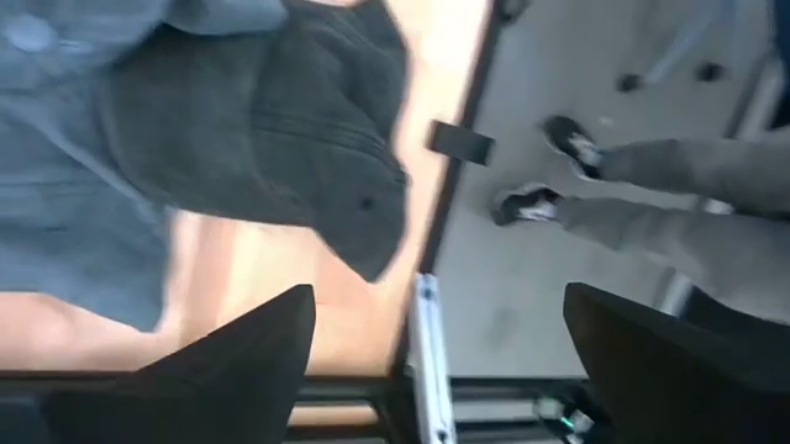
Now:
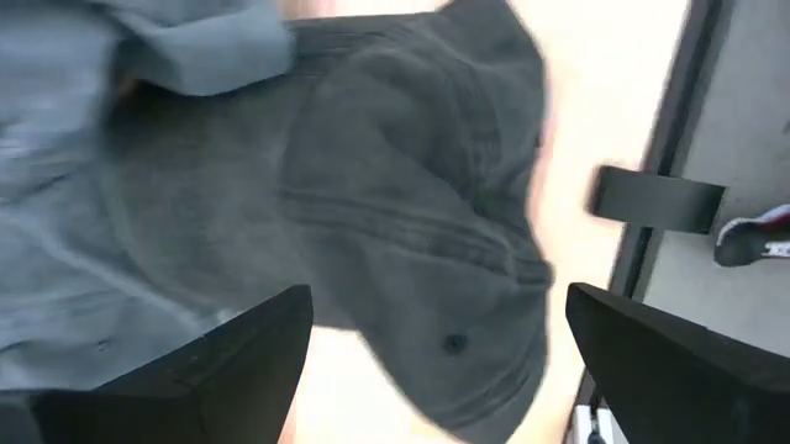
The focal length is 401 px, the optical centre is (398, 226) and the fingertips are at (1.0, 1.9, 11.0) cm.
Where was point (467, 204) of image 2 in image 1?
[374, 124]
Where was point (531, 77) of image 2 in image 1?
[400, 63]
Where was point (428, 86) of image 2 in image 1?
[352, 56]
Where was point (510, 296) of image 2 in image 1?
[391, 184]
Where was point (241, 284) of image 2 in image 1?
[204, 178]
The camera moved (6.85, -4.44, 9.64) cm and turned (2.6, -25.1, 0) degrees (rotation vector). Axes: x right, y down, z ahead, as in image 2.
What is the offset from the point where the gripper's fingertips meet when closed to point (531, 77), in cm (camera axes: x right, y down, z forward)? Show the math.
In image 1: (400, 63)
Lens distortion: small
With the camera's turn undone = (400, 63) rotated by (-2.6, 25.1, 0) degrees = (586, 68)
Parallax in x = 586 - 531 = 55 px
Pixels from centre = 586 - 398 = 188 px
Depth = (focal length · move right - pixels from centre · move ahead) / parallax = (401 · 6.85 - 188 · 9.64) / 55 = (2746.85 - 1812.32) / 55 = 934.53 / 55 = 17.0 cm
Right of the camera = (x - centre x) · depth / focal length = (531 - 398) · 17.0 / 401 = 5.6 cm
Down from the camera = (y - centre y) · depth / focal length = (77 - 226) · 17.0 / 401 = -6.3 cm
From the fingertips = (right, down, depth) - fingertips = (5.6, -6.3, 17.0) - (1.0, 1.9, 11.0) = (4.6, -8.2, 6.0) cm
Between the fingers? no
